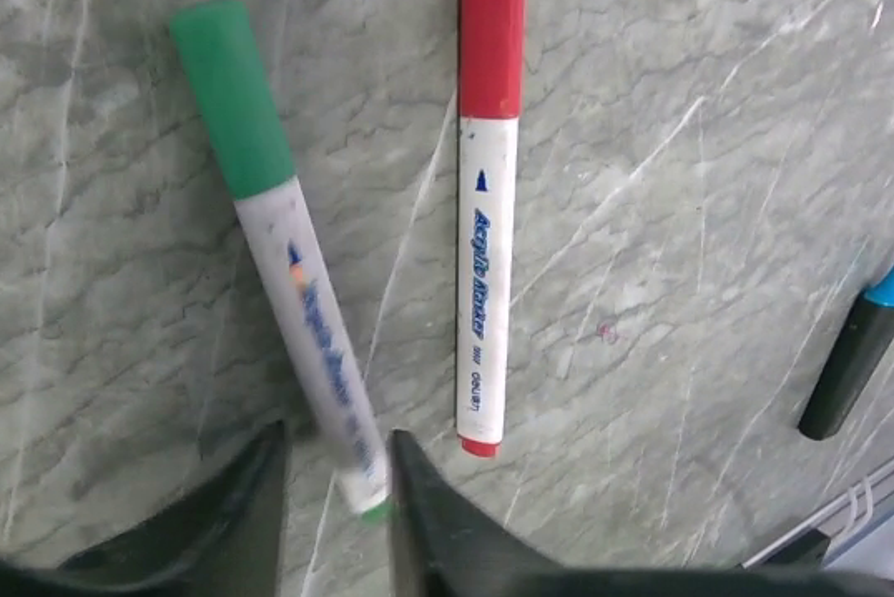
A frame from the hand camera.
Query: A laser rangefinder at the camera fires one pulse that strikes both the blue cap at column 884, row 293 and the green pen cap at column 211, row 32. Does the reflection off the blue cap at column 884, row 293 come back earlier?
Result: no
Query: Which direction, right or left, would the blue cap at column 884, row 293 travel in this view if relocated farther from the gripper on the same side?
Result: right
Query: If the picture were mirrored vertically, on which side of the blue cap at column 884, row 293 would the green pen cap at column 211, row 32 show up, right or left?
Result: left
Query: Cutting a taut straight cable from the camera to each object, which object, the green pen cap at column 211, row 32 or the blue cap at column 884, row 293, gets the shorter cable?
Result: the green pen cap
